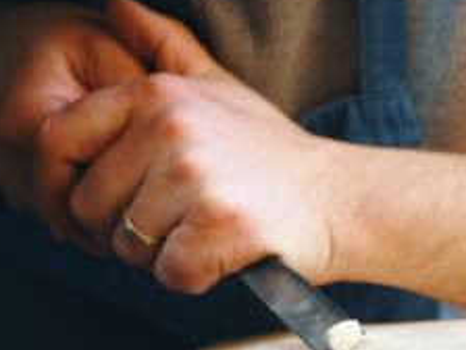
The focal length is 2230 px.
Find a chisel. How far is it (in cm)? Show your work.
Pixel: (302, 307)
Edges: (248, 267), (356, 346)
Size in pixels = √((356 - 248)² + (346 - 267)²) = 134 px
Physical size ≈ 5.0 cm
Depth = focal length × physical size / size in pixels = 2230 × 5.0 / 134 = 83.2 cm
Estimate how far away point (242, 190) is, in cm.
86.2
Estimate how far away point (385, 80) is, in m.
1.028
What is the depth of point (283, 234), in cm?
86.6
